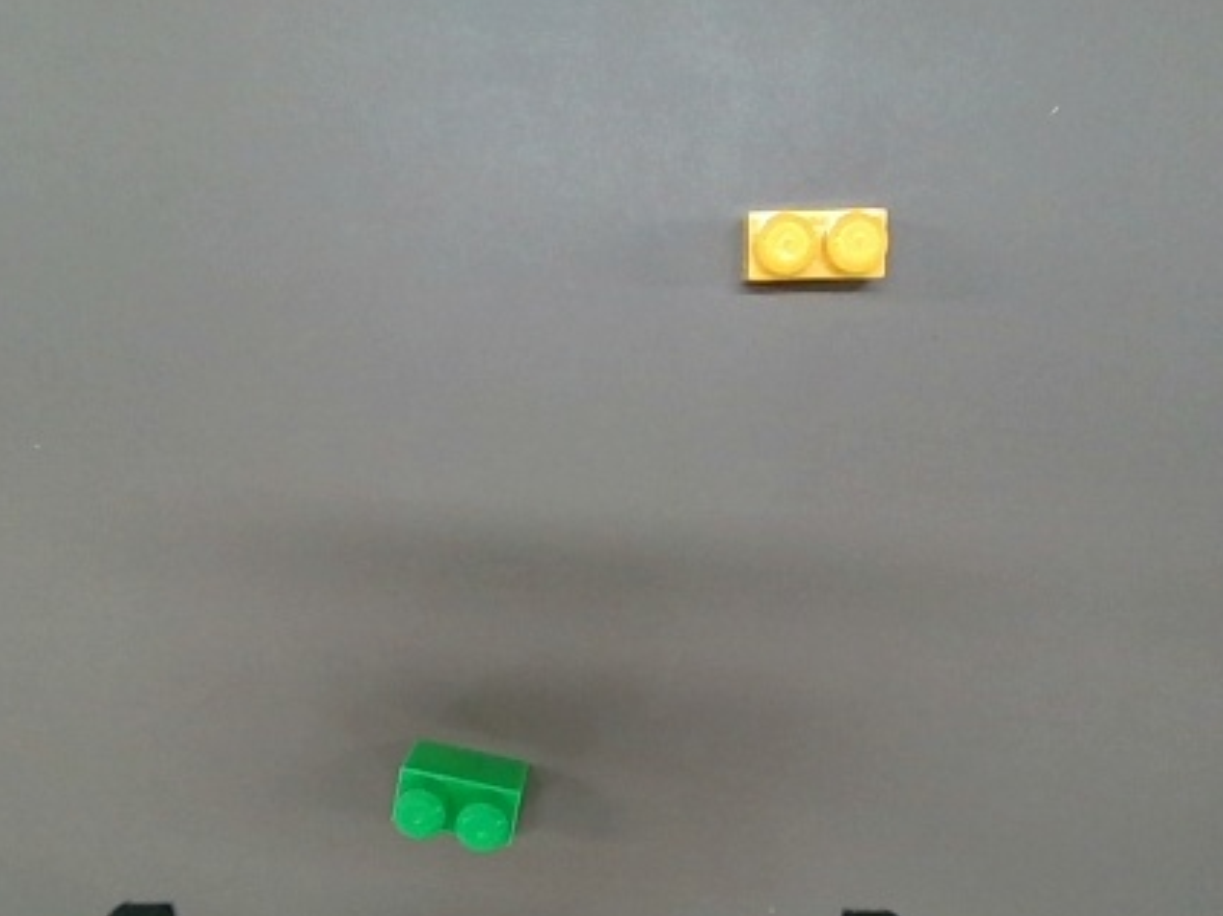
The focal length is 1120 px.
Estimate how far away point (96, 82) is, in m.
0.54
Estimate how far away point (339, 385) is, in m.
0.56
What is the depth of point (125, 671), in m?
0.60
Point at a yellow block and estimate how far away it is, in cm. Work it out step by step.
Location: (796, 244)
Edge pixels: (747, 245), (886, 245)
Apparent size = 886 − 747 = 139 px
Real size ≈ 6.1 cm
Depth = focal length × real size ÷ apparent size = 1120 × 6.1 ÷ 139 = 49.2 cm
